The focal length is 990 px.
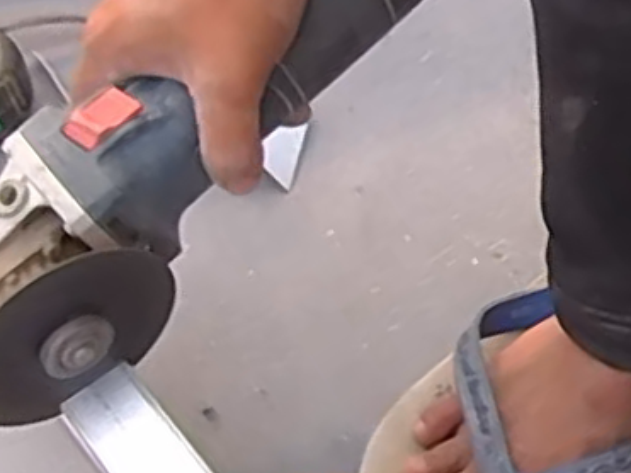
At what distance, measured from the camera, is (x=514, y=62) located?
65.2 centimetres

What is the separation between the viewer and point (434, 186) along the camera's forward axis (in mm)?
594

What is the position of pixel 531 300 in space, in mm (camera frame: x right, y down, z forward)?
(117, 34, 526)

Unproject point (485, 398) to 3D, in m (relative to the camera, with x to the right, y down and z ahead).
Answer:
(0.080, 0.076, 0.459)

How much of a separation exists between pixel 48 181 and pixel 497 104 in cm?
32.7

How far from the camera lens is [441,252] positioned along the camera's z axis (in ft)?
1.836

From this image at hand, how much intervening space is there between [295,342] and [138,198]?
0.506 ft

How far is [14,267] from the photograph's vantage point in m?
0.400

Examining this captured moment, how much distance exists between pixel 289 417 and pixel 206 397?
44mm

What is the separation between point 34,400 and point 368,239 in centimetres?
22.2

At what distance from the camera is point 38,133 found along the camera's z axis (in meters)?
0.414

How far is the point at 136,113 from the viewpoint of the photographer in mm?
402

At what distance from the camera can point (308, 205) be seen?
0.585 m

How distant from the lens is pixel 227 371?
20.44 inches

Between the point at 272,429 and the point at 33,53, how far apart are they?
0.993 ft

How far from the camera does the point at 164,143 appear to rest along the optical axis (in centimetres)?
40.8

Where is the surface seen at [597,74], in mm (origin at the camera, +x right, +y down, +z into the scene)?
(89, -51, 304)

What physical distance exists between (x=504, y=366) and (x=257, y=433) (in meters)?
0.129
